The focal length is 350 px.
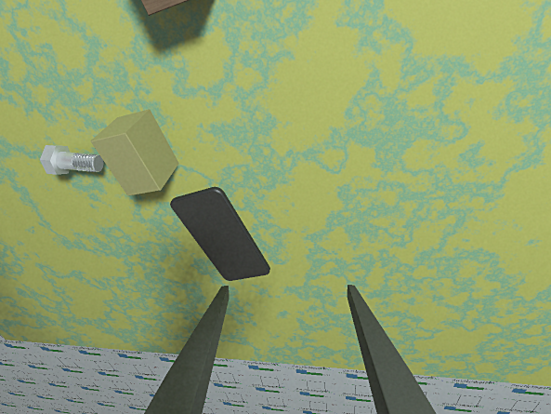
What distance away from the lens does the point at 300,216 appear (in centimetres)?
41.9

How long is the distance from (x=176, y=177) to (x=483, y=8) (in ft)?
1.081

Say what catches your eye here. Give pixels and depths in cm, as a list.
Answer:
- block (137,153): 33.2 cm
- phone (220,233): 44.7 cm
- bolt (67,160): 39.0 cm

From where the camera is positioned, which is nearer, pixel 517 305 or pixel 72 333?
pixel 517 305

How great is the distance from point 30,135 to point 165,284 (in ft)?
0.883

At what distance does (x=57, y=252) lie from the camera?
540 mm

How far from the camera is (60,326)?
0.692 meters

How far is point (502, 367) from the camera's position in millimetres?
552

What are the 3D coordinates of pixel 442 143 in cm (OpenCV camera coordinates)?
(16.0, -6.0, 33.3)

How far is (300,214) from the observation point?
0.417 m

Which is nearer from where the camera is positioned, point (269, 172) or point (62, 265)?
point (269, 172)

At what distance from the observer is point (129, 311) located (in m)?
0.617

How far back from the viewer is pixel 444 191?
366 mm

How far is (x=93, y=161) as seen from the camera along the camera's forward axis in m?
0.387

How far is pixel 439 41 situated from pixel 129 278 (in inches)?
20.22

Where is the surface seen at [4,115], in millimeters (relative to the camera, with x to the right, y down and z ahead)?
(-298, -100, 395)

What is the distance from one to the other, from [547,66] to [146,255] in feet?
1.643

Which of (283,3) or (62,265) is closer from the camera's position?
(283,3)
